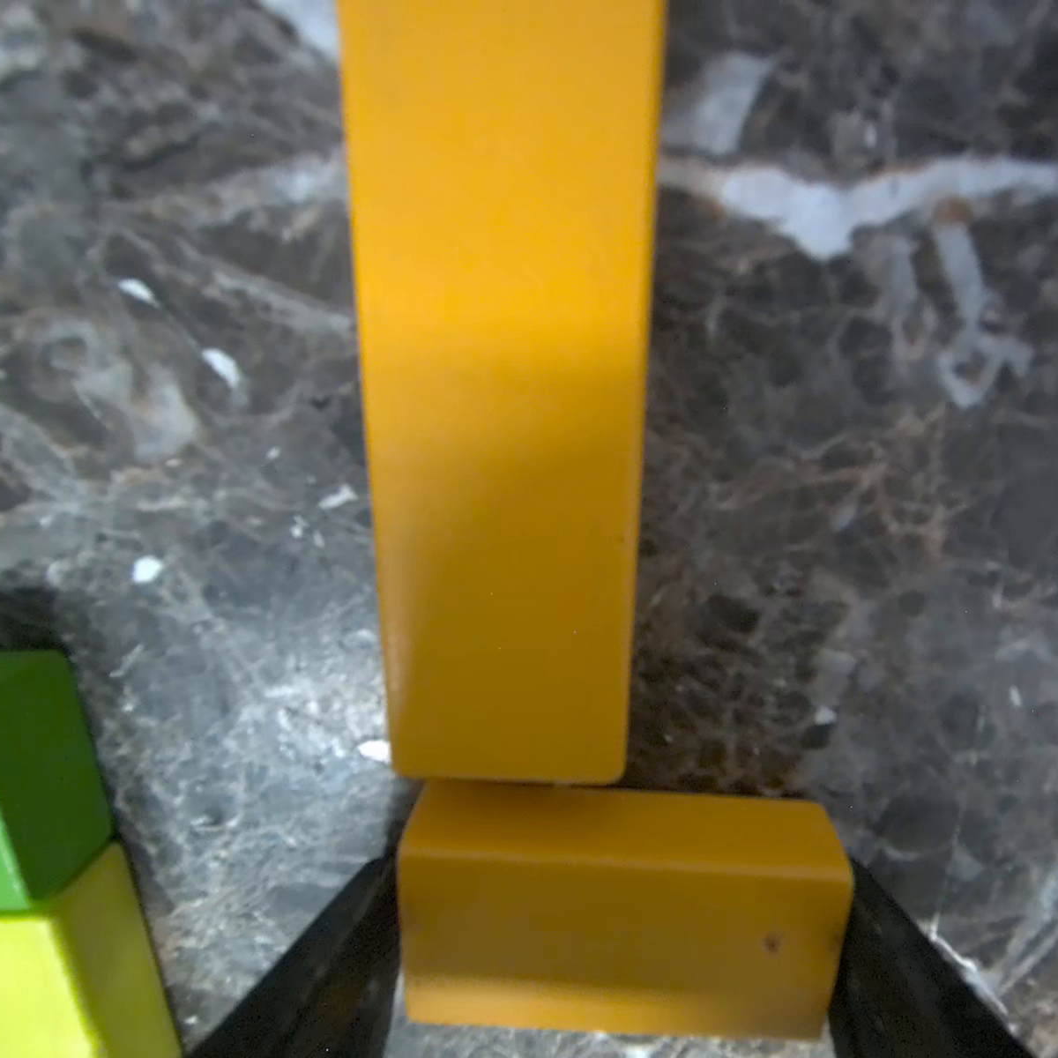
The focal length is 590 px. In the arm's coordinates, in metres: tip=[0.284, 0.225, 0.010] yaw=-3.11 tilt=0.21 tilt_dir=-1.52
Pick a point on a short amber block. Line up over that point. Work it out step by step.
Short amber block: at (620, 951)
Going straight down, the gripper lands at: (609, 875)
Offset right in the picture ≈ 0.002 m
Offset up in the picture ≈ 0.003 m
Picture right, in the arm's axes = (cos(yaw), sin(yaw)) = (cos(-3.11), sin(-3.11)) = (-1.000, -0.032)
Picture up, in the arm's axes = (-sin(yaw), cos(yaw)) = (0.032, -1.000)
Move = offset right · picture right + offset up · picture up = 0.002 · (-1.000, -0.032) + 0.003 · (0.032, -1.000) = (-0.002, -0.003) m
Goal = tip + move = (0.284, 0.225) + (-0.002, -0.003) = (0.282, 0.222) m
Length of the move = √((-0.002)² + (-0.003)²) = 0.004 m
Lined up before the move (within 0.02 m)? 0.004 < 0.02, so yes
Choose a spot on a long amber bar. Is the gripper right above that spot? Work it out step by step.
Long amber bar: at (499, 412)
Going straight down, the gripper lands at: (609, 875)
Offset right in the picture ≈ -0.011 m
Offset up in the picture ≈ 0.068 m
Picture right, in the arm's axes = (cos(yaw), sin(yaw)) = (cos(-3.11), sin(-3.11)) = (-1.000, -0.032)
Picture up, in the arm's axes = (-sin(yaw), cos(yaw)) = (0.032, -1.000)
Move = offset right · picture right + offset up · picture up = -0.011 · (-1.000, -0.032) + 0.068 · (0.032, -1.000) = (0.013, -0.068) m
Goal = tip + move = (0.284, 0.225) + (0.013, -0.068) = (0.297, 0.157) m
Length of the move = √(0.013² + (-0.068)²) = 0.069 m
Lined up (within 0.02 m)? 0.069 ≥ 0.02, so no
